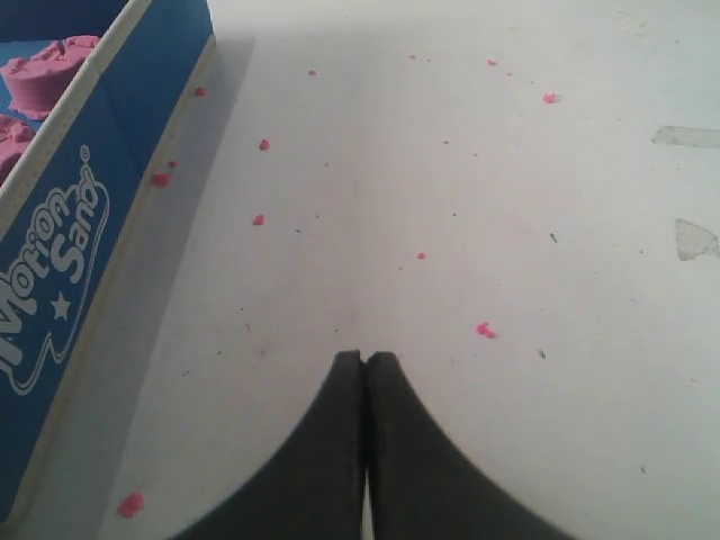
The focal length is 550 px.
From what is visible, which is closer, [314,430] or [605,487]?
[314,430]

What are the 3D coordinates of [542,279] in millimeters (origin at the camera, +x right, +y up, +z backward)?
(90, -17, -273)

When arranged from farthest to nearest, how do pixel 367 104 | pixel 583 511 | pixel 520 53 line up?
1. pixel 520 53
2. pixel 367 104
3. pixel 583 511

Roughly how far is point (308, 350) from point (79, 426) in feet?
0.328

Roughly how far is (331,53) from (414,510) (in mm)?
422

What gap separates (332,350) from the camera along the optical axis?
252 millimetres

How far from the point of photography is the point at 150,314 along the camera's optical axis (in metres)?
0.273

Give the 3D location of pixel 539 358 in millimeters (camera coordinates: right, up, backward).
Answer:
(79, -50, -243)

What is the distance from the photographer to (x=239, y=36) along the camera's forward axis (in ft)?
1.550

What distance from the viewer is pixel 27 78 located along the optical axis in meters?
0.379

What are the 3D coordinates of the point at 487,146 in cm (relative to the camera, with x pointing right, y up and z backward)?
(8.1, 6.1, -34.8)

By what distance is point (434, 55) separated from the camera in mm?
433

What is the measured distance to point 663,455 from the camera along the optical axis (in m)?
0.212

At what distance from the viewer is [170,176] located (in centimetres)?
34.7

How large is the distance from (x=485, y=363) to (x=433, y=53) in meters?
0.278

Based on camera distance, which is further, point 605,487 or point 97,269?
point 97,269

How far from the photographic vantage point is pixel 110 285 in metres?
0.284

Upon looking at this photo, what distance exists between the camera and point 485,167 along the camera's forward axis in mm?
335

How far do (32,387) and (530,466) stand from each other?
7.66 inches

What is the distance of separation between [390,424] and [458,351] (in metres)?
0.168

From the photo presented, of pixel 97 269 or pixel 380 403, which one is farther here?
pixel 97 269

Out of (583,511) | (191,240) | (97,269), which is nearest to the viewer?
(583,511)

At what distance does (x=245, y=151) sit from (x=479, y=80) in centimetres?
17.7
